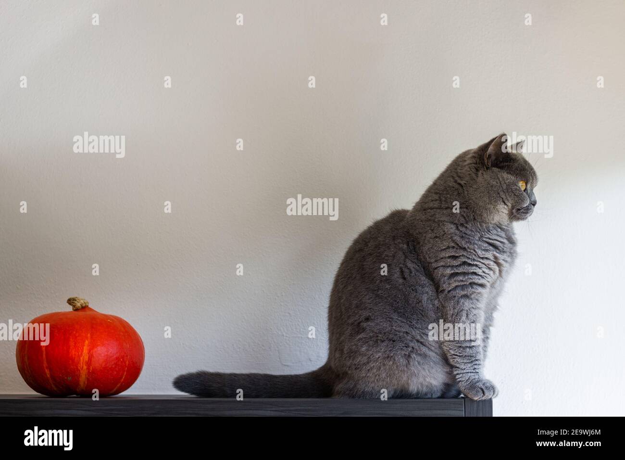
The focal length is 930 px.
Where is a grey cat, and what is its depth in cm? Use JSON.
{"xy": [414, 291], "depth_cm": 131.3}
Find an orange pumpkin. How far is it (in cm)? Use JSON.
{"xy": [81, 353], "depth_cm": 125.9}
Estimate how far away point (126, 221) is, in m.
1.53
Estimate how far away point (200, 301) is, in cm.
152.2
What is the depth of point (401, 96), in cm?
157.9
